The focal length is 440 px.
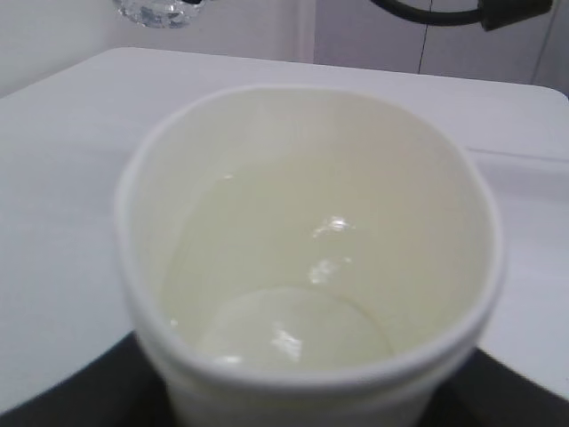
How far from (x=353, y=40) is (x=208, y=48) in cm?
55.4

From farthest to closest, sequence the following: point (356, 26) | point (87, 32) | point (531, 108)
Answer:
point (356, 26) → point (87, 32) → point (531, 108)

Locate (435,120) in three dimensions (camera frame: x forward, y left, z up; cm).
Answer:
(42.7, -14.6, 7.6)

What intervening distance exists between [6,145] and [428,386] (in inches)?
15.87

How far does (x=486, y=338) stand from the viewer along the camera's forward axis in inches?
8.31

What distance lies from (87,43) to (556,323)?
60.1 centimetres

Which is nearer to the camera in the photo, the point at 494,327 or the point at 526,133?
the point at 494,327

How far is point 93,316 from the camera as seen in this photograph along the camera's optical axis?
0.724ft

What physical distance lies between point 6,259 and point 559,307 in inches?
12.00

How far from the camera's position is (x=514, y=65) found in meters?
1.036

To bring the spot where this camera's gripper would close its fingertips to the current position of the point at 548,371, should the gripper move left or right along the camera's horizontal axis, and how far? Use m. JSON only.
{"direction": "right", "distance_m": 0.115}

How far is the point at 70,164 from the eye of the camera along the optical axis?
349mm

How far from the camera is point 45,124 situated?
1.347 feet

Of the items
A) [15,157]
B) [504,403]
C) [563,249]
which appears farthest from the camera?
[15,157]

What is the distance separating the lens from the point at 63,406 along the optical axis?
6.6 cm

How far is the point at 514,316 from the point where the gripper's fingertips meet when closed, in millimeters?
156

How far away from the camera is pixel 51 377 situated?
0.192m

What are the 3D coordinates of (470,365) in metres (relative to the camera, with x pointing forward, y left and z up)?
(0.078, -0.033, -0.029)

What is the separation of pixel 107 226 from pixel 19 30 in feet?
1.097

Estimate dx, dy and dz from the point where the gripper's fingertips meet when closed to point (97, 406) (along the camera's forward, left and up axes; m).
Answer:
(-0.055, 0.030, 0.001)

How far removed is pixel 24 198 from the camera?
0.308m

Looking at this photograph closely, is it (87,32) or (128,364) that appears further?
(87,32)

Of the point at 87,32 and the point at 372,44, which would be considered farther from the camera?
the point at 372,44

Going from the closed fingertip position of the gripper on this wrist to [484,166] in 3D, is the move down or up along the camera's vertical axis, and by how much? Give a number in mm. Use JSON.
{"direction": "up", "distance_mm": 57}

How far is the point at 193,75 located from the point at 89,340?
1.287 feet

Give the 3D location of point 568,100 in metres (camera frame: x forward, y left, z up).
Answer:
(0.478, -0.308, 0.107)

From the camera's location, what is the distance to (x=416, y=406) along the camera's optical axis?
8.3 centimetres
